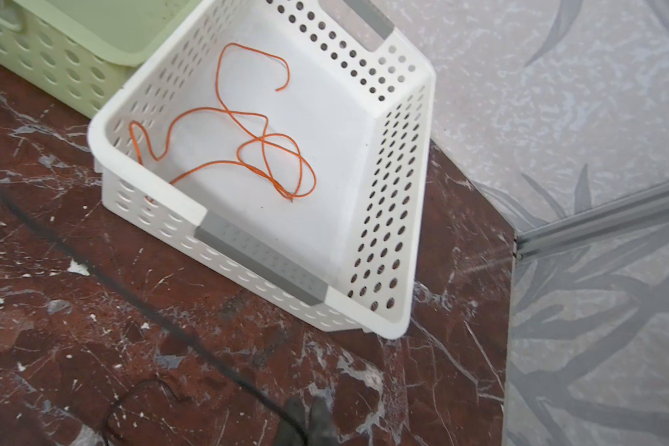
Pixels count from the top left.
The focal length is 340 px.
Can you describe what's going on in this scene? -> A white plastic basket with grey handles sits on a reddish-brown marbled surface, with a thin orange cord lying inside it. Part of a light green container is visible beside it. On the right are pale panels with a grey leaf pattern, and a dark cable runs across the lower left.
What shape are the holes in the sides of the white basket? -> Round to oval
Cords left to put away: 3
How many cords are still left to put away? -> 3 cords
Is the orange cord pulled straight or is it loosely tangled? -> Loosely tangled
I'd like to know the width of the white perforated basket at (389, 205). -> The span of the white perforated basket at (389, 205) from edge to edge is 21 centimeters.
Please tell me the depth of the white perforated basket at (389, 205) as seen from the camera. -> The distance between the lens and the white perforated basket at (389, 205) is 30 centimeters.
